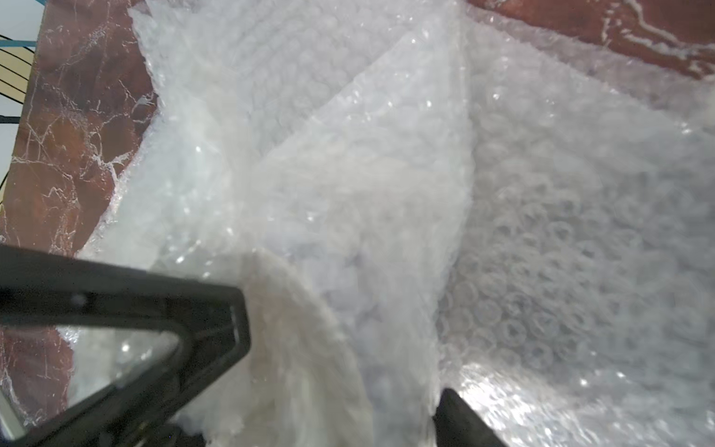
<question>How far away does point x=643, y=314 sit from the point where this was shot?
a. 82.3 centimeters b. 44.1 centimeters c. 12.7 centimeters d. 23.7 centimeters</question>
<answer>c</answer>
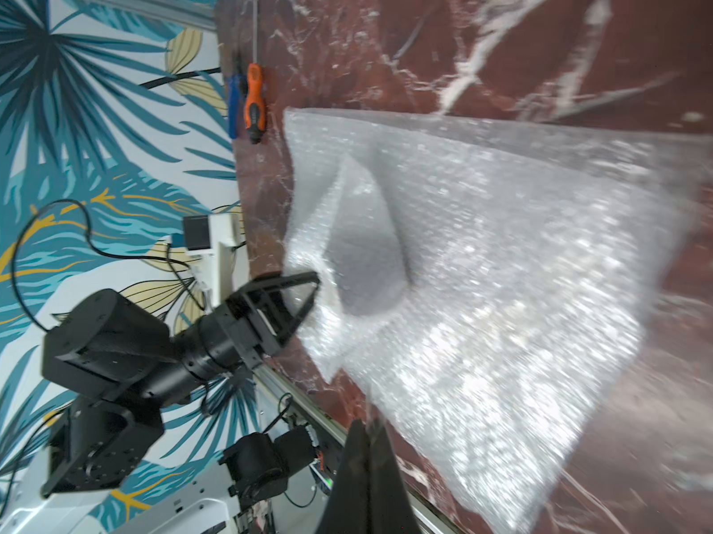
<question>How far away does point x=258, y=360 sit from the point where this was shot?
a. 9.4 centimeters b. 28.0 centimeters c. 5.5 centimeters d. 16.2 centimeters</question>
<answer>b</answer>
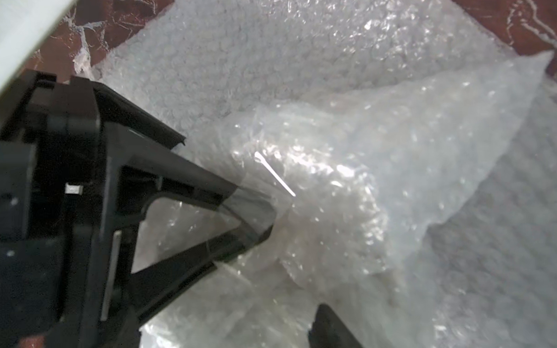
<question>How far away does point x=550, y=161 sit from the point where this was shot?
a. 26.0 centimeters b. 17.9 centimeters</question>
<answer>b</answer>
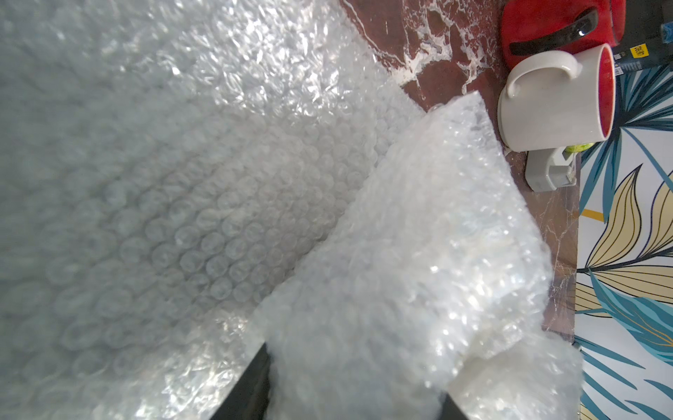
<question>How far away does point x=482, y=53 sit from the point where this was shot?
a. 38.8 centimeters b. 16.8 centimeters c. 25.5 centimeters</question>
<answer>c</answer>
